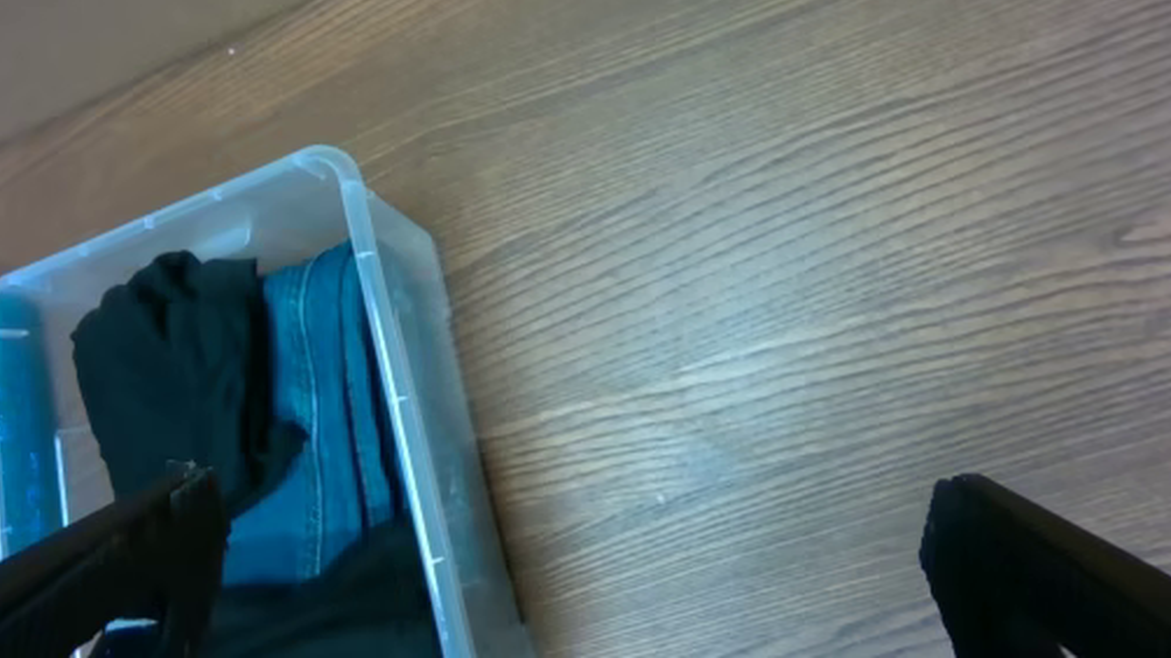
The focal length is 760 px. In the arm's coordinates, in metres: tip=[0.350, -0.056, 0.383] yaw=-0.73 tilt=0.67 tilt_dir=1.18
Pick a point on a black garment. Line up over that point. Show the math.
Black garment: pixel (173, 334)
Going straight down, the gripper lands at: (736, 412)
Offset right in the image ≈ -0.323 m
Offset up in the image ≈ 0.043 m
Image right, in the arm's axes = (cos(yaw), sin(yaw)) = (cos(-0.73), sin(-0.73)) = (0.745, -0.667)
Image up, in the arm's axes = (-sin(yaw), cos(yaw)) = (0.667, 0.745)
Move = offset right × image right + offset up × image up = -0.323 × (0.745, -0.667) + 0.043 × (0.667, 0.745) = (-0.212, 0.247) m
Goal = tip + move = (0.350, -0.056) + (-0.212, 0.247) = (0.138, 0.191) m
Distance to move = √((-0.212)² + 0.247²) = 0.326 m
Lined up already (within 0.02 m)? 0.326 ≥ 0.02, so no
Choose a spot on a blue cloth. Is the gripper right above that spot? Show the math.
Blue cloth: pixel (334, 498)
Going straight down, the gripper lands at: (736, 412)
Offset right in the image ≈ -0.236 m
Offset up in the image ≈ -0.053 m
Image right, in the arm's axes = (cos(yaw), sin(yaw)) = (cos(-0.73), sin(-0.73)) = (0.745, -0.667)
Image up, in the arm's axes = (-sin(yaw), cos(yaw)) = (0.667, 0.745)
Move = offset right × image right + offset up × image up = -0.236 × (0.745, -0.667) + (-0.053) × (0.667, 0.745) = (-0.211, 0.118) m
Goal = tip + move = (0.350, -0.056) + (-0.211, 0.118) = (0.139, 0.062) m
Distance to move = √((-0.211)² + 0.118²) = 0.242 m
Lined up (within 0.02 m)? 0.242 ≥ 0.02, so no
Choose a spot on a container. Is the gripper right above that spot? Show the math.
Container: pixel (283, 213)
Going straight down, the gripper lands at: (736, 412)
Offset right in the image ≈ -0.267 m
Offset up in the image ≈ 0.119 m
Image right, in the arm's axes = (cos(yaw), sin(yaw)) = (cos(-0.73), sin(-0.73)) = (0.745, -0.667)
Image up, in the arm's axes = (-sin(yaw), cos(yaw)) = (0.667, 0.745)
Move = offset right × image right + offset up × image up = -0.267 × (0.745, -0.667) + 0.119 × (0.667, 0.745) = (-0.120, 0.267) m
Goal = tip + move = (0.350, -0.056) + (-0.120, 0.267) = (0.230, 0.211) m
Distance to move = √((-0.120)² + 0.267²) = 0.293 m
Lined up (within 0.02 m)? 0.293 ≥ 0.02, so no
